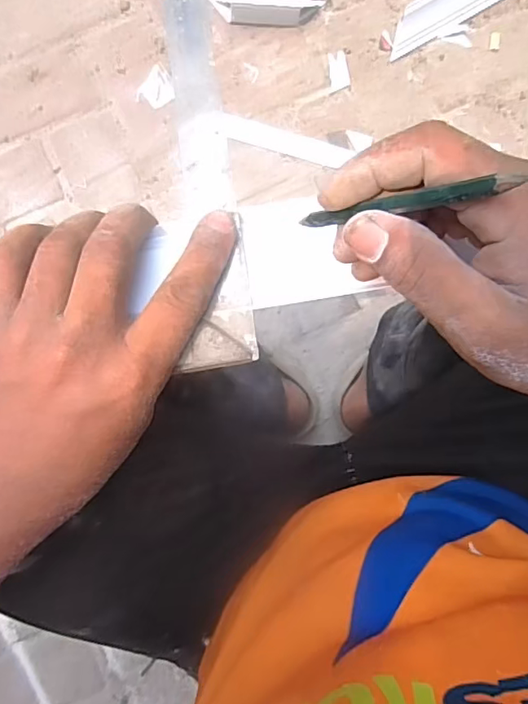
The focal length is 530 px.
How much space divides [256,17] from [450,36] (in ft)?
0.934

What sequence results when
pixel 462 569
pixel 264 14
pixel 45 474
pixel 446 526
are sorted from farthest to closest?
1. pixel 264 14
2. pixel 446 526
3. pixel 462 569
4. pixel 45 474

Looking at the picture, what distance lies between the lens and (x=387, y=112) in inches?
29.11

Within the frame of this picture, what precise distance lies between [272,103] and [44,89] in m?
0.327

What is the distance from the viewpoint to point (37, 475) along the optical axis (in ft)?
0.781

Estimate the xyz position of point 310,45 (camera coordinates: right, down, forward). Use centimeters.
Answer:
(6.8, -44.9, 73.9)

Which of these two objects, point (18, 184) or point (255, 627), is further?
point (18, 184)

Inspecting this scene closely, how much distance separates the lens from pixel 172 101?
74.9cm

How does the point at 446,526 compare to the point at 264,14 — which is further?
the point at 264,14

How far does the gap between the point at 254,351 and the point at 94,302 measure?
7.9 centimetres

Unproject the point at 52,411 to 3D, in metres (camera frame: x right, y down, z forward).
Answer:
(-0.089, 0.024, 0.233)

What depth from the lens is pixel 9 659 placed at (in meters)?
0.743

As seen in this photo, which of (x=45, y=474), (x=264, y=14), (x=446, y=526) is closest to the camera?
(x=45, y=474)

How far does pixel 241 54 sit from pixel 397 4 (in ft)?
0.793

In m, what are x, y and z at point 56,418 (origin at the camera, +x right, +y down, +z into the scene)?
(-0.088, 0.027, 0.234)

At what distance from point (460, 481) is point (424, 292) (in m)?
0.241

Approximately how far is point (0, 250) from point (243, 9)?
2.121ft

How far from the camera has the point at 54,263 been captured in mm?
244

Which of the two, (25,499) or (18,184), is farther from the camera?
(18,184)

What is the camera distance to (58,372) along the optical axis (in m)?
0.231

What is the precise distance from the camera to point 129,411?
0.241m

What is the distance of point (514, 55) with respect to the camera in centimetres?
73.2

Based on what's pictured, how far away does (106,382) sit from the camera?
0.773 ft
